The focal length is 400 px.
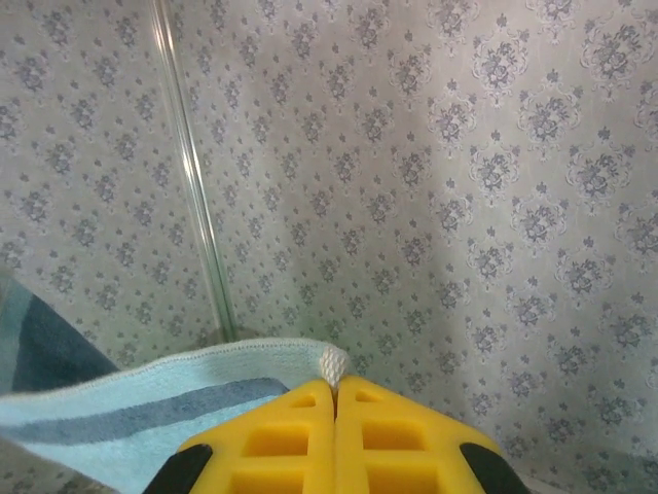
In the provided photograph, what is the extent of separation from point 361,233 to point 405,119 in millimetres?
201

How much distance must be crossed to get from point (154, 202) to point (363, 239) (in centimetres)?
43.4

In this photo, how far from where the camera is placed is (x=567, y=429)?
1.952ft

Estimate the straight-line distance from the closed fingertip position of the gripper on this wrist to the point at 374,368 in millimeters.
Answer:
717

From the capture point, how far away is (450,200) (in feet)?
1.88

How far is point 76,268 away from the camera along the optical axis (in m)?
0.70

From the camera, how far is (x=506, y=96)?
0.49 meters

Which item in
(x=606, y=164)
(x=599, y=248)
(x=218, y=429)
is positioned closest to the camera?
(x=218, y=429)

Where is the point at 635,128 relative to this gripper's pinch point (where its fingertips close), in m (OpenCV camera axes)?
(0.326, -0.163, 0.333)

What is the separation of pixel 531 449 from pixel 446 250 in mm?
356

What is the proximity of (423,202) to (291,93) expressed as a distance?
28.3 cm

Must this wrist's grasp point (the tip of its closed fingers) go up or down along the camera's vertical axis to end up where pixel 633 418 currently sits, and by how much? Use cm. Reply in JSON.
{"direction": "down", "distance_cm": 19.4}

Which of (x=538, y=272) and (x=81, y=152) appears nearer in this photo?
(x=538, y=272)

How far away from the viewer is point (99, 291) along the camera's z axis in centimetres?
73.8

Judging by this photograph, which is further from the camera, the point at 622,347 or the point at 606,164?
the point at 622,347

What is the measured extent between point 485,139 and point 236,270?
1.989 ft

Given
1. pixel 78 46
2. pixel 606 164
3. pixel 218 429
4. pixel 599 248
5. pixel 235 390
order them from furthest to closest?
1. pixel 78 46
2. pixel 599 248
3. pixel 606 164
4. pixel 235 390
5. pixel 218 429

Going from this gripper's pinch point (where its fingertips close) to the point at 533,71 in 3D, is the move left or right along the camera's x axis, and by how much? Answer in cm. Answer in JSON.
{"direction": "right", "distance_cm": 23.4}

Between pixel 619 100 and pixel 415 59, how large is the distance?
0.791 feet

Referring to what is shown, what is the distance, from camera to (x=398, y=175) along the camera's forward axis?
604mm

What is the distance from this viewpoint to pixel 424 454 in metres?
0.06

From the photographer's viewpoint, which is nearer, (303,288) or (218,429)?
(218,429)

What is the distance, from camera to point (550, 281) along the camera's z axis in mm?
532

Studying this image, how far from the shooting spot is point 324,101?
63.3 centimetres

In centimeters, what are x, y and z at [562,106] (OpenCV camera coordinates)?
(26.7, -16.2, 45.6)

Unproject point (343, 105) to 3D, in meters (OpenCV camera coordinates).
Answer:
(0.021, -0.218, 0.615)

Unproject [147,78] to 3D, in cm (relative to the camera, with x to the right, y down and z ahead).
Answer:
(-34.8, -32.1, 75.9)
